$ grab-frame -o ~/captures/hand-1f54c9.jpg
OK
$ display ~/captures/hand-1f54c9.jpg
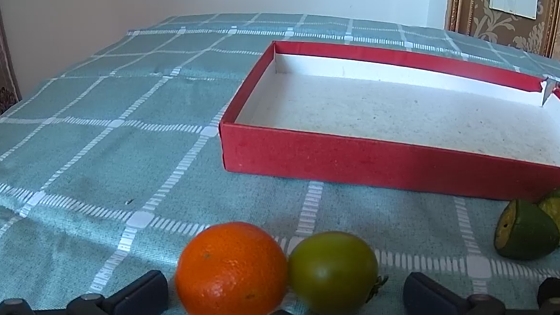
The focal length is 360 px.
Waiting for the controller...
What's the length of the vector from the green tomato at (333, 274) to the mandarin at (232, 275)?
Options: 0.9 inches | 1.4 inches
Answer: 1.4 inches
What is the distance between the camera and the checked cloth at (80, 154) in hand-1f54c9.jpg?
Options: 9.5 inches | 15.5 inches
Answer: 9.5 inches
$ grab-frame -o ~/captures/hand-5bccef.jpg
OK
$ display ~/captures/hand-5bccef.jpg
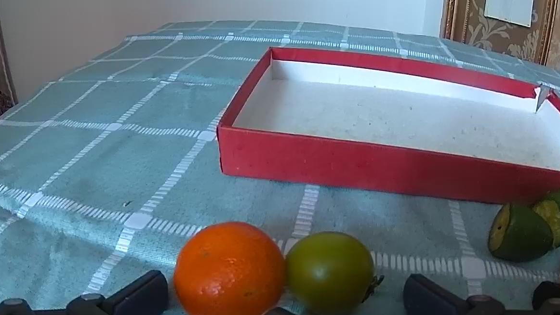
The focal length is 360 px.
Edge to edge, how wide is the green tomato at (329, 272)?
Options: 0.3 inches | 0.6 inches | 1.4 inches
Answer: 1.4 inches
